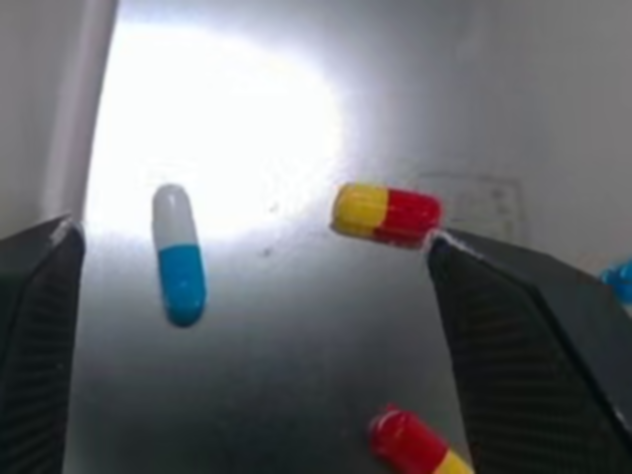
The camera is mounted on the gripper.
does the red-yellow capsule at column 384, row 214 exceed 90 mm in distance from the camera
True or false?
true
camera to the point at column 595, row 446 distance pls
~68 mm
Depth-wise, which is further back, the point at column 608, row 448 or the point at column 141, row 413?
the point at column 141, row 413
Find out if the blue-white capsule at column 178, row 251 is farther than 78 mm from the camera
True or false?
true
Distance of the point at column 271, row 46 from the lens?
~155 mm
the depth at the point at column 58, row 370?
~89 mm
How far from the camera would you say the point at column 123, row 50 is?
~149 mm
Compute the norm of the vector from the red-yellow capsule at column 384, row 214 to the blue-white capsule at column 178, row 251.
~38 mm
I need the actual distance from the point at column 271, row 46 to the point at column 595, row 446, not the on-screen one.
~108 mm
